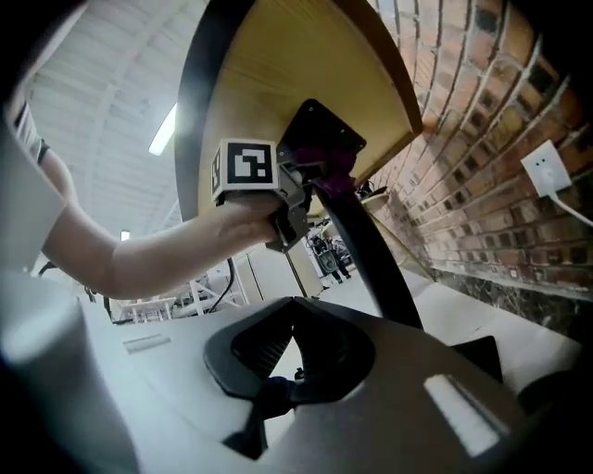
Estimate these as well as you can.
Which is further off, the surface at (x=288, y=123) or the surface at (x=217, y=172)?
the surface at (x=288, y=123)

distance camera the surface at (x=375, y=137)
32.2 cm

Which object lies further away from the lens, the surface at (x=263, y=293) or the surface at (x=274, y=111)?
the surface at (x=263, y=293)

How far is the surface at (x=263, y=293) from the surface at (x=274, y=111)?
285.4 cm

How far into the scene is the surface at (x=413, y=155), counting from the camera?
44.6 cm

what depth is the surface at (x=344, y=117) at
24.1 cm

